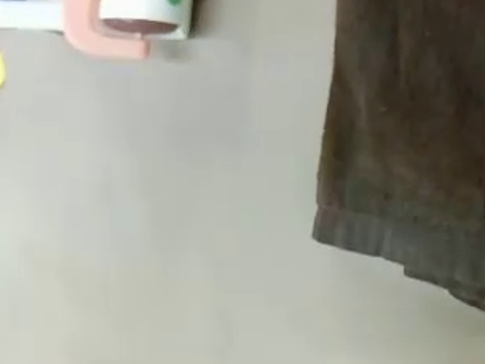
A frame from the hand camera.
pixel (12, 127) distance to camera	0.452 m.
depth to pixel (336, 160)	0.255 m.
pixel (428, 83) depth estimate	0.227 m.
